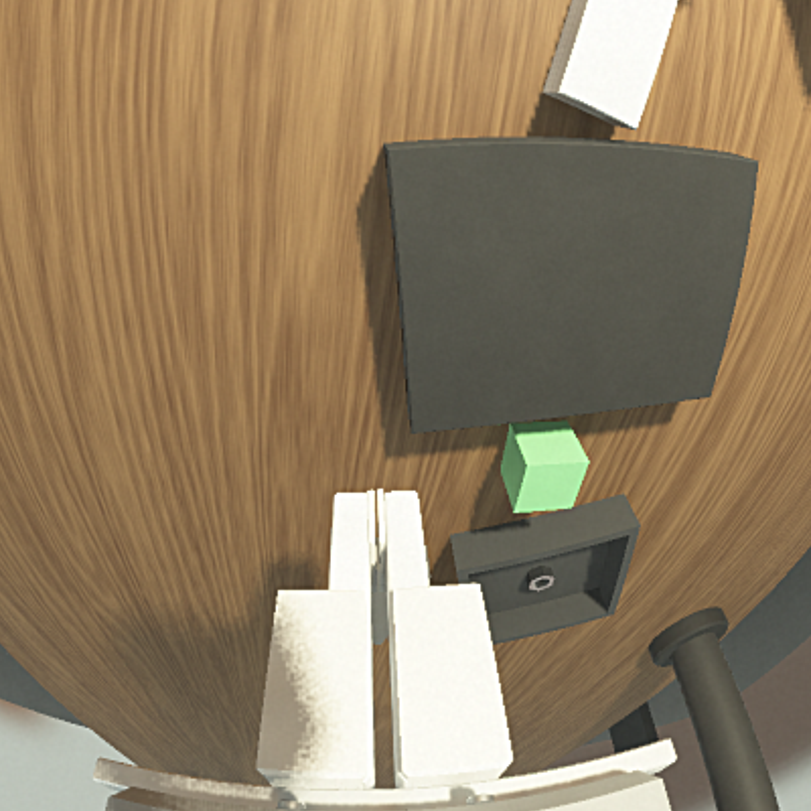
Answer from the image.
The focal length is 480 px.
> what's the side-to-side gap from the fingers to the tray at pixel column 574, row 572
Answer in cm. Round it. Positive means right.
+14
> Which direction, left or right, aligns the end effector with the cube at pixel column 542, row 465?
right
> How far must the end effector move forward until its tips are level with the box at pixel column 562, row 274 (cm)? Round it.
5
